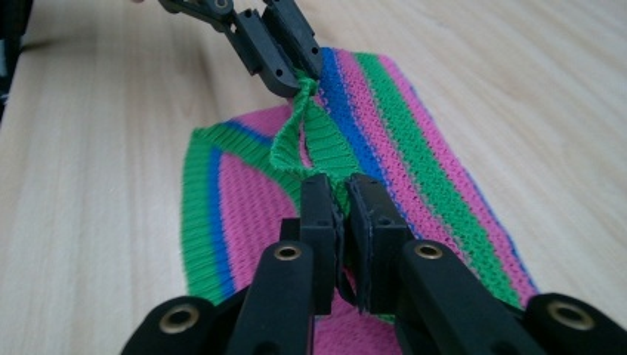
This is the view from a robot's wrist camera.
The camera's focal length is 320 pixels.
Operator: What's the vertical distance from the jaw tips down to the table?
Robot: Roughly 0.07 m
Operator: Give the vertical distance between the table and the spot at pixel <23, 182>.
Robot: Roughly 0.00 m
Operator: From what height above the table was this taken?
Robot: Roughly 0.16 m
